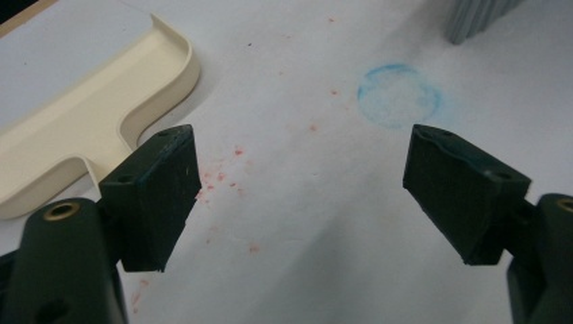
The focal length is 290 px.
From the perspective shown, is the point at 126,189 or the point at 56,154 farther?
the point at 56,154

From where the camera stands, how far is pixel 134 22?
0.277 m

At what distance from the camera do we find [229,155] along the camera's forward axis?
6.85 inches

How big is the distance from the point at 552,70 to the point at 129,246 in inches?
8.46

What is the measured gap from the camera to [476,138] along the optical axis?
148 millimetres

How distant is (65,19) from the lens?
0.310 m

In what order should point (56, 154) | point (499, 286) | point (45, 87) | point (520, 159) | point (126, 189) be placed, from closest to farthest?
point (126, 189), point (499, 286), point (520, 159), point (56, 154), point (45, 87)

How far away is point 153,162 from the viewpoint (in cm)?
8.0

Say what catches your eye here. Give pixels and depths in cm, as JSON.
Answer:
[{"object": "dustpan handle", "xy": [75, 127], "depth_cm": 21.6}, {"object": "blue circle", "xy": [397, 96], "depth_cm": 17.1}]

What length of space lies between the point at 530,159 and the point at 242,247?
0.470ft

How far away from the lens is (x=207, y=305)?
134 millimetres

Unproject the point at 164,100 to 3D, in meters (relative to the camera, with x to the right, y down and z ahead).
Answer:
(-0.081, -0.041, 0.193)

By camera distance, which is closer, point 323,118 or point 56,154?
point 323,118

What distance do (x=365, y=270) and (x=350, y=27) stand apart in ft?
0.544

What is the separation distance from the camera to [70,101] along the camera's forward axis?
232 mm

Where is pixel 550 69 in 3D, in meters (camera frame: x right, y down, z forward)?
(0.144, -0.051, 0.159)

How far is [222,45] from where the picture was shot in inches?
9.06

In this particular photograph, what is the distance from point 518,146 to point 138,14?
1.064 ft
